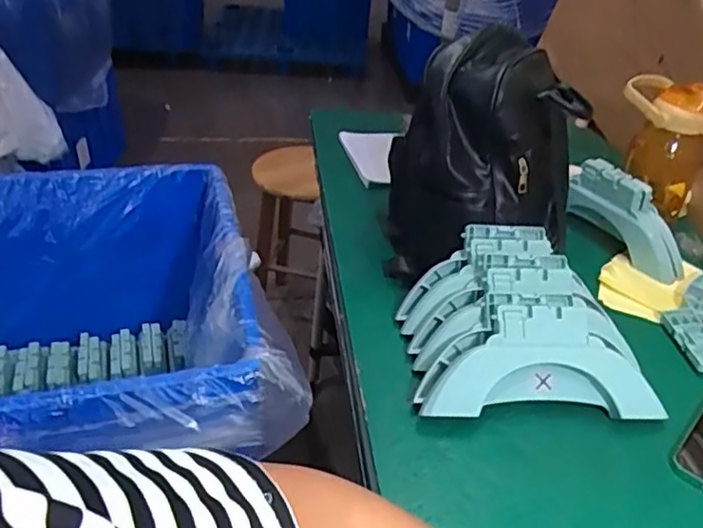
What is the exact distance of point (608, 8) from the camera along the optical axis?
117.2cm

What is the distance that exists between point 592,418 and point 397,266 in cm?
29.9

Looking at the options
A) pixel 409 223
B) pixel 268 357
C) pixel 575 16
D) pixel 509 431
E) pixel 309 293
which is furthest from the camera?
pixel 309 293

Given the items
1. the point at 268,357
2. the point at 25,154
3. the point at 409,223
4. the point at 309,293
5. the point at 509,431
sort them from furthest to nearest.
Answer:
the point at 309,293 > the point at 25,154 > the point at 409,223 > the point at 268,357 > the point at 509,431

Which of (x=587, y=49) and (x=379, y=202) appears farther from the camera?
(x=587, y=49)

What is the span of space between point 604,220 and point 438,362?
0.425 metres

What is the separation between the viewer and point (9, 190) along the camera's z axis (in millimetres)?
951

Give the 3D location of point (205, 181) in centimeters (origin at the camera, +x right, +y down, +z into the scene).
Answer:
(-24.7, -14.0, 107.7)

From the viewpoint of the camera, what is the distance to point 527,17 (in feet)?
5.784

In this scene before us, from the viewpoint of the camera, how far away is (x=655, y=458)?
618mm

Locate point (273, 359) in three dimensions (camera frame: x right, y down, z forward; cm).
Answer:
(-9.0, 11.0, 73.2)

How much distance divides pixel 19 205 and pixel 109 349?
0.921 feet

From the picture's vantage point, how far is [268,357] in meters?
0.731

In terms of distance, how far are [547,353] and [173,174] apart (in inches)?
27.16

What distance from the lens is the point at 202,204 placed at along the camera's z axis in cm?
110.1

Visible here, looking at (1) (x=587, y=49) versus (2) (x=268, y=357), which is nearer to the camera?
(2) (x=268, y=357)

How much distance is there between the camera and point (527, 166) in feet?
2.502

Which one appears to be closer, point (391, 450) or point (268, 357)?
point (391, 450)

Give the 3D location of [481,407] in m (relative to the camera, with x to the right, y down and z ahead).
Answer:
(0.131, 0.144, 0.631)

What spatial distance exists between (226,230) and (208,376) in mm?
295

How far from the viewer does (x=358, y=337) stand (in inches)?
30.50

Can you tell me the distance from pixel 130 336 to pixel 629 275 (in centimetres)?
81.1

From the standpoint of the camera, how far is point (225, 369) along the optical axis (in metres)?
0.701
